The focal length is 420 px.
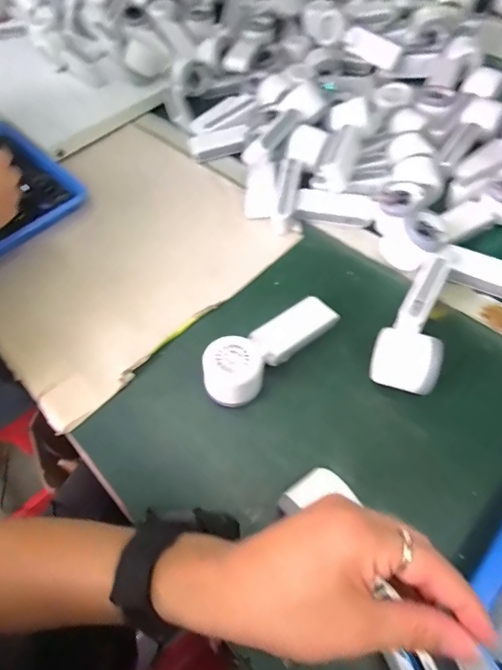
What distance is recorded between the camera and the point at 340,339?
500mm

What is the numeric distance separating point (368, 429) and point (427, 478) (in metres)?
0.07

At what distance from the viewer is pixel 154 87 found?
0.82m

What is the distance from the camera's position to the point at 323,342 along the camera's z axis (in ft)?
1.62

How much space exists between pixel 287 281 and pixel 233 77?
1.568 feet

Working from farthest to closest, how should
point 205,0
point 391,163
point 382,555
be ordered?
1. point 205,0
2. point 391,163
3. point 382,555

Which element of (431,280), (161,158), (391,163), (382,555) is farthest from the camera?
(161,158)

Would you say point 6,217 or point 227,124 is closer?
point 6,217

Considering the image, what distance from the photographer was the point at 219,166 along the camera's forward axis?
0.69 m

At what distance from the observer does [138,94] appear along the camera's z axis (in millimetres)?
870

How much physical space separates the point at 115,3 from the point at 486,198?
0.91m

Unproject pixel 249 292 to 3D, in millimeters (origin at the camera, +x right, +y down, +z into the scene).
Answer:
(-3, -55, 537)

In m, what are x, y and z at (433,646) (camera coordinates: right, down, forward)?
(0.091, 0.156, 0.218)

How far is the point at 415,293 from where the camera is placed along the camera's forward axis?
18.06 inches

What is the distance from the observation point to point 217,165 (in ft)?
2.25

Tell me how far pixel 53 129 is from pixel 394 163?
82.5cm

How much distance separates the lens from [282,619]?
0.711 ft

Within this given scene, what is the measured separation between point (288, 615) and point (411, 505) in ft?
0.73

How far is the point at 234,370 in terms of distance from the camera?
1.348 ft

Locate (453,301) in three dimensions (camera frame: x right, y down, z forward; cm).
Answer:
(23.3, -4.0, 49.2)

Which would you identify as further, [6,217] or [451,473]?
[6,217]

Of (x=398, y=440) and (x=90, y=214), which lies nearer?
(x=398, y=440)

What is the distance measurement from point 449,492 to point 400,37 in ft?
2.67
